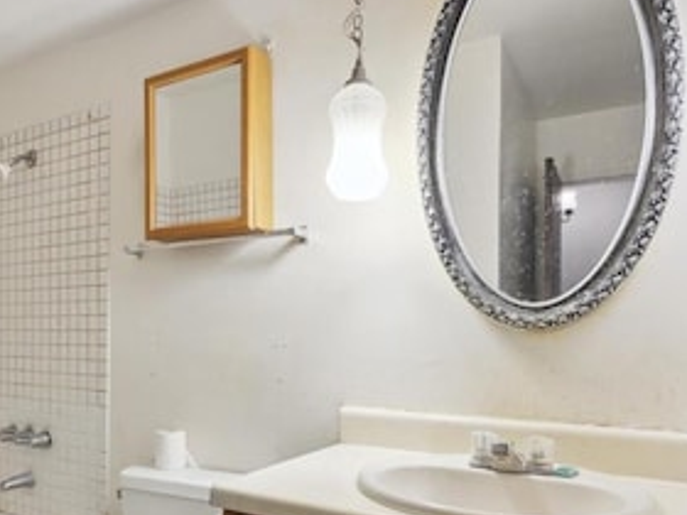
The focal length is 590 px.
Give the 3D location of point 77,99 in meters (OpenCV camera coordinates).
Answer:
(-0.96, -0.56, 2.02)

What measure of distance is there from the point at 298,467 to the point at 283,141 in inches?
35.3

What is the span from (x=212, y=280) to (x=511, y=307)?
2.71 ft

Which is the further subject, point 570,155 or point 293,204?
point 293,204

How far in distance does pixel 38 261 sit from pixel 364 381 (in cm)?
134

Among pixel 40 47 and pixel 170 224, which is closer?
pixel 170 224

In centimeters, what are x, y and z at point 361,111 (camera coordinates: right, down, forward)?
(2, -32, 142)

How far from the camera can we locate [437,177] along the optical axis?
1453 mm

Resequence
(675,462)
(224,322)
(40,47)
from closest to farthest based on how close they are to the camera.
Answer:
(675,462)
(224,322)
(40,47)

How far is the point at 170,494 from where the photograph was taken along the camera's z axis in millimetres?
1444

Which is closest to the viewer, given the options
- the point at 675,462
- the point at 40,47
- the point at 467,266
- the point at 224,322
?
the point at 675,462

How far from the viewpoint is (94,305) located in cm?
188

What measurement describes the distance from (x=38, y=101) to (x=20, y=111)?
0.33 ft

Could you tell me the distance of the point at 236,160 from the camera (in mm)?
1649

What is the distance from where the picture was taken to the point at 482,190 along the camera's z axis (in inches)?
56.2

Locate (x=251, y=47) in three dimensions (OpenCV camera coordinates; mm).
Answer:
(-272, -561, 1651)

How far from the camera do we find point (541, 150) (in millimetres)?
1394

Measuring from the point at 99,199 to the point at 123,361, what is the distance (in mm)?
563

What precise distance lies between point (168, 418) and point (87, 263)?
622 mm

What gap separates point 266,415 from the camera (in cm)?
158

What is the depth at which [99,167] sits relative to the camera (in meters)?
1.93

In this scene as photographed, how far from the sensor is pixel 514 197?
4.58 feet

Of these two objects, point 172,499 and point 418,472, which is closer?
point 418,472
